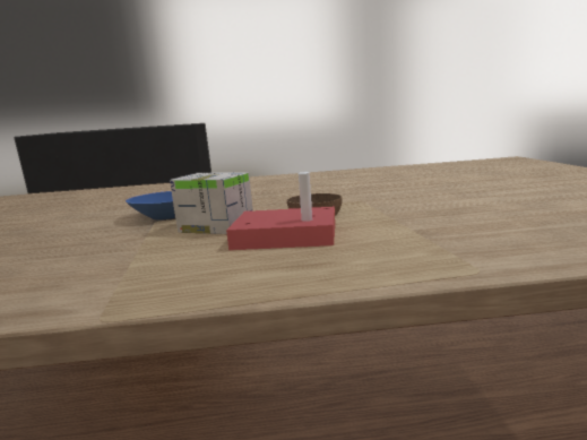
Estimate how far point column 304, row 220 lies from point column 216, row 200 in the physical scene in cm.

12.6

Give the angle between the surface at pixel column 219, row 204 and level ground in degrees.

90

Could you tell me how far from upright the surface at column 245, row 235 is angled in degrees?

1

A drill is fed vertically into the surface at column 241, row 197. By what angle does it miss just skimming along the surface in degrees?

0

